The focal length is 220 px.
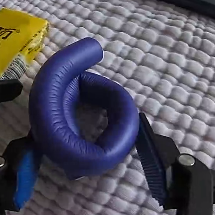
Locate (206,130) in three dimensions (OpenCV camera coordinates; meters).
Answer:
(0.063, 0.017, 0.129)

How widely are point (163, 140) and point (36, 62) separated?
0.108 m

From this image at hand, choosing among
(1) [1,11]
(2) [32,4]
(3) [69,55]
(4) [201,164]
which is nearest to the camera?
(4) [201,164]

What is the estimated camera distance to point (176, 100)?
5.44 inches

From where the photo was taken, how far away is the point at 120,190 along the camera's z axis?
0.117 m

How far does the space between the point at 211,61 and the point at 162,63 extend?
0.040 m

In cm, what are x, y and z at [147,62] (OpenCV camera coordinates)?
(2.9, -3.1, 15.1)

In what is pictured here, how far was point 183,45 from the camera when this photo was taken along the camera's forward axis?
0.156 meters

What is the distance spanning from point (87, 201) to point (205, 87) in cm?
10.6

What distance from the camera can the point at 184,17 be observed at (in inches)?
6.64

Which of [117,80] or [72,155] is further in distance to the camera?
[117,80]

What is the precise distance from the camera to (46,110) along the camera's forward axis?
0.091 metres

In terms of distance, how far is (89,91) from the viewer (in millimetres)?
118

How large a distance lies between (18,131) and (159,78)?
0.327ft

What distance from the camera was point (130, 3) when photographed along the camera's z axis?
0.583ft

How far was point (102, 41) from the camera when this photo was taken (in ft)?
0.524

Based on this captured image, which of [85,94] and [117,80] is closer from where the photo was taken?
[85,94]

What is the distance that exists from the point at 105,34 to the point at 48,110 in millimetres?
96

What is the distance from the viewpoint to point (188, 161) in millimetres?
78

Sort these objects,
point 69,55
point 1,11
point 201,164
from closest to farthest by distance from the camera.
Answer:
1. point 201,164
2. point 69,55
3. point 1,11

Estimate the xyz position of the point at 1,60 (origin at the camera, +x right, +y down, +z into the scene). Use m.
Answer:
(-0.072, -0.030, 0.132)

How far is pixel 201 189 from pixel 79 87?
84 millimetres

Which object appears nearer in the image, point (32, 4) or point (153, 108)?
point (153, 108)
